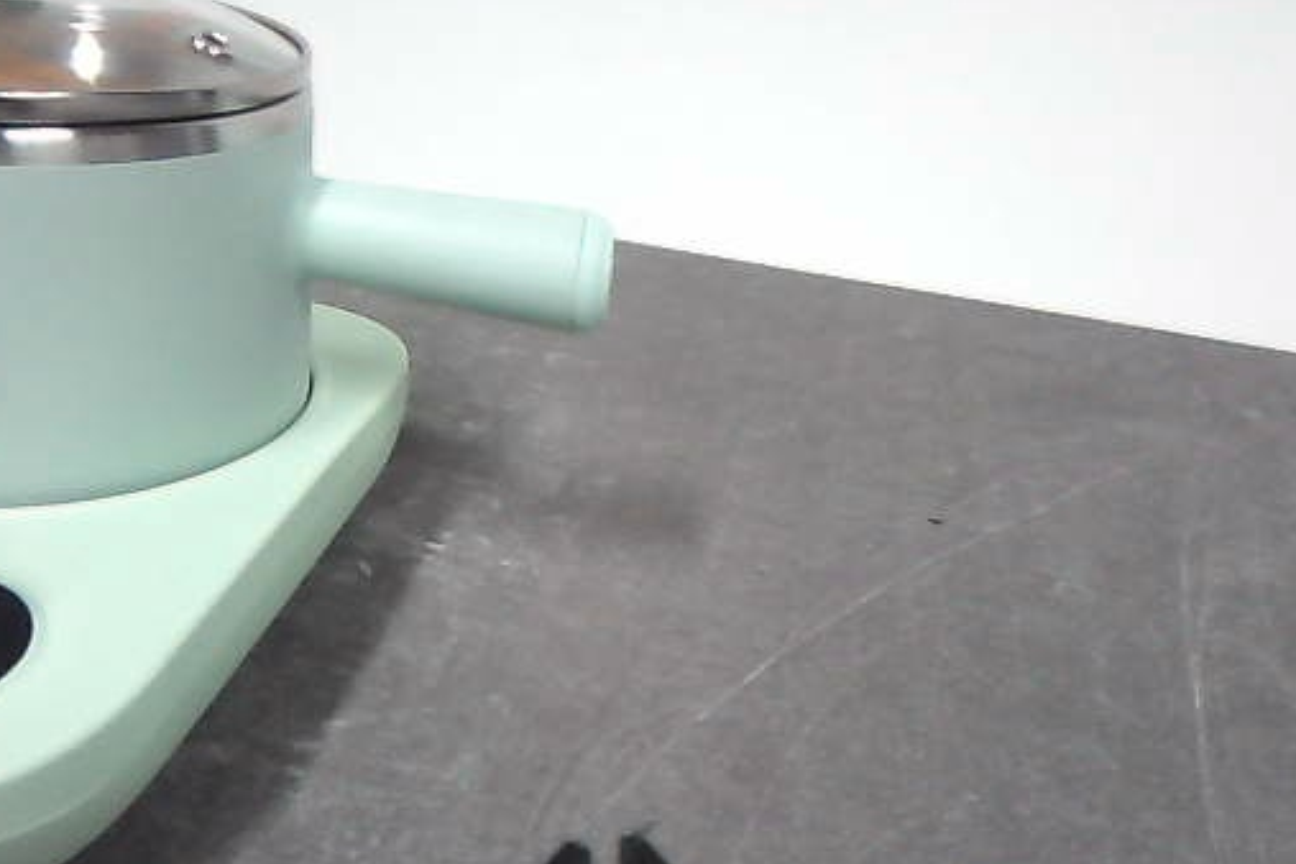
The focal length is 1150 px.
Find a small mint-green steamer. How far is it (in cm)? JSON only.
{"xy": [54, 223], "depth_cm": 24.7}
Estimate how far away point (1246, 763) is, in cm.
34.9
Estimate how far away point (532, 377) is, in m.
0.522
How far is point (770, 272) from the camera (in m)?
0.694
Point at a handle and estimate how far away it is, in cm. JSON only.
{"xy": [504, 259], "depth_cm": 30.0}
